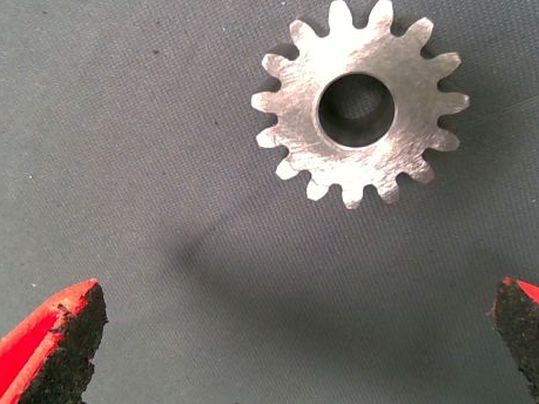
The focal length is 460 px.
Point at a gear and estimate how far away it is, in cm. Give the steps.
Position in the image: (382, 55)
Opposite edges: (305, 169), (428, 20)
Size in the image = √((428 − 305)² + (169 − 20)²) = 193 px
True size ≈ 3.7 cm
Distance = focal length × true size / size in the image = 460 × 3.7 / 193 = 8.8 cm
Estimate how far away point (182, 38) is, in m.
0.110
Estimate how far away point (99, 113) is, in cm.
12.0
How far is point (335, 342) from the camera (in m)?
0.135
